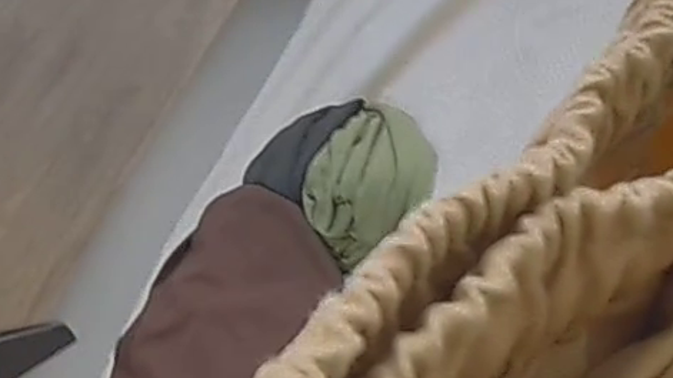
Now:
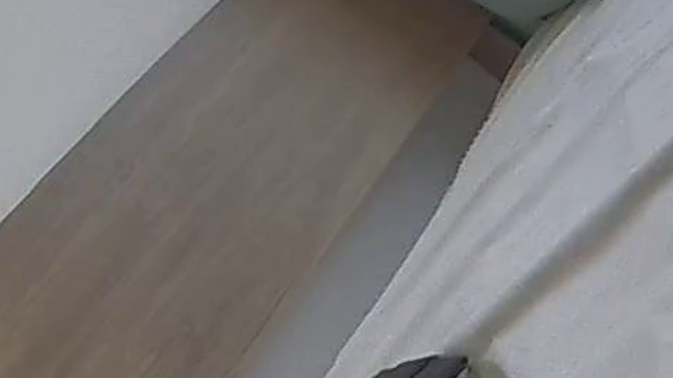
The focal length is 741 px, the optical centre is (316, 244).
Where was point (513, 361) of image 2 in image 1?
[406, 96]
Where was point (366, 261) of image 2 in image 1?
[239, 67]
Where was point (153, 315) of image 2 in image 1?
[42, 127]
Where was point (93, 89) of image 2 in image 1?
out of view
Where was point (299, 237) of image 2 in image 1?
[175, 45]
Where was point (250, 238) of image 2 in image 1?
[129, 48]
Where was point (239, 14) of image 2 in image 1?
out of view
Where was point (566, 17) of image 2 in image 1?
out of view
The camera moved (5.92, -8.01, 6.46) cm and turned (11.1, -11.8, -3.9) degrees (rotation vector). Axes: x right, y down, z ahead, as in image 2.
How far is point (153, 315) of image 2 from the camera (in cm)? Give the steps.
Match in image 1: (42, 127)
Lens distortion: too large to triangulate
Depth by eye ≈ 100.0 cm
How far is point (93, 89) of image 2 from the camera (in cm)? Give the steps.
Match in image 1: out of view, so can't triangulate
Depth by eye ≈ 112.8 cm
